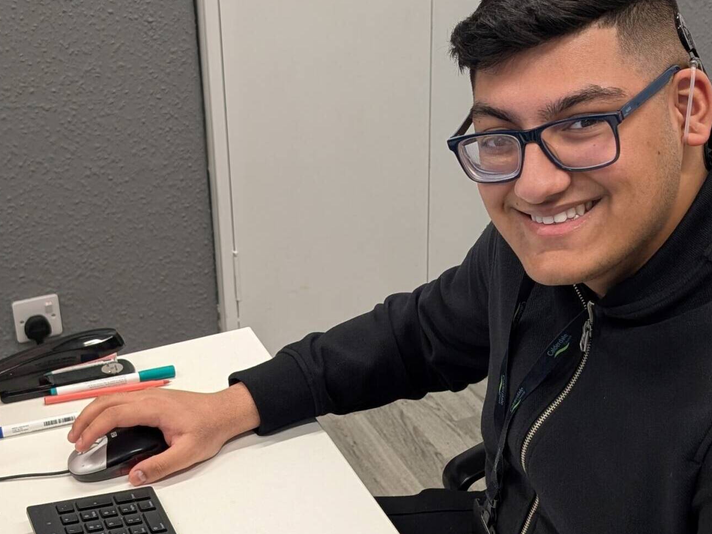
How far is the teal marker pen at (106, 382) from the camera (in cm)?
132.5
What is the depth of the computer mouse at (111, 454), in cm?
117.0
